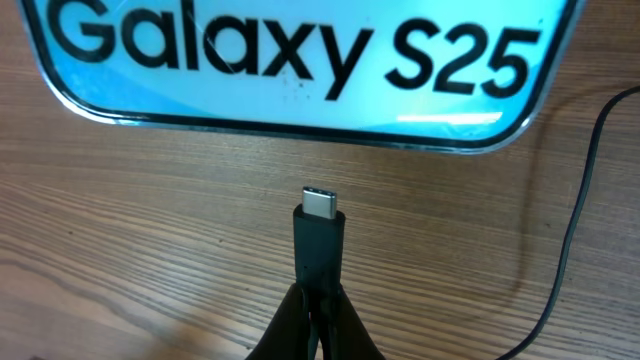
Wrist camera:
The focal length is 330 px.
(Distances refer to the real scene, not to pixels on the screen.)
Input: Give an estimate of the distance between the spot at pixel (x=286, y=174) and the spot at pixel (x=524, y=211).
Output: 19.2 cm.
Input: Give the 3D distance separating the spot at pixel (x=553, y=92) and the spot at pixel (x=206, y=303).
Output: 35.4 cm.
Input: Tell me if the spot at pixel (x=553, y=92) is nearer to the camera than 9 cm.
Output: No.
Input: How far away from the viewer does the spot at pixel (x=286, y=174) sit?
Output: 29.2 cm.
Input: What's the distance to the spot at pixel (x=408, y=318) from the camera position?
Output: 27.3 cm.
